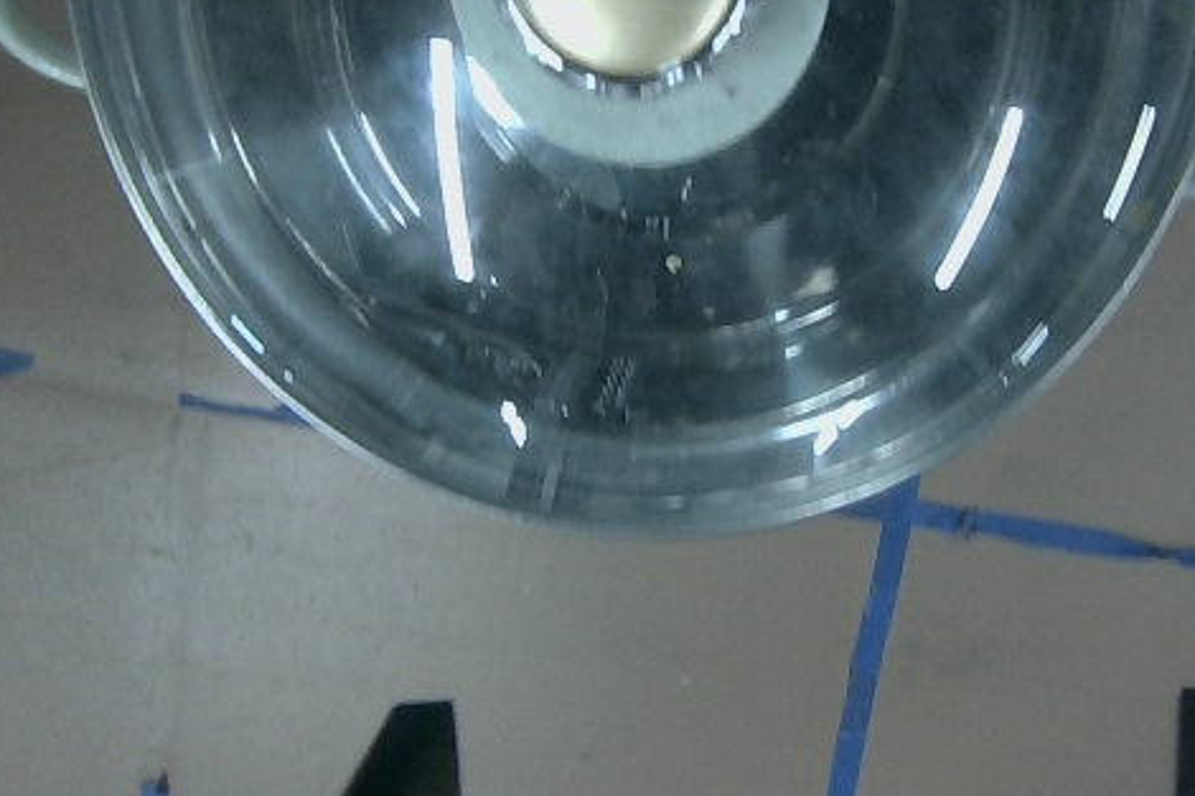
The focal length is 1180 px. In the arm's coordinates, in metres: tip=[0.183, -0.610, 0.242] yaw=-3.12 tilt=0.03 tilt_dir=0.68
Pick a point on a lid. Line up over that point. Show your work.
Lid: pixel (657, 97)
Where the gripper would land: (789, 497)
Error right in the picture ≈ -0.023 m
Error up in the picture ≈ 0.088 m
Picture right, in the arm's axes = (cos(yaw), sin(yaw)) = (cos(-3.12), sin(-3.12)) = (-1.000, -0.022)
Picture up, in the arm's axes = (-sin(yaw), cos(yaw)) = (0.022, -1.000)
Move = error right × picture right + error up × picture up = -0.023 × (-1.000, -0.022) + 0.088 × (0.022, -1.000) = (0.025, -0.087) m
Target = tip + move = (0.183, -0.610) + (0.025, -0.087) = (0.208, -0.697) m
Distance to move = √(0.025² + (-0.087)²) = 0.091 m
Lined up before the move (within 0.02 m)? 0.091 ≥ 0.02, so no
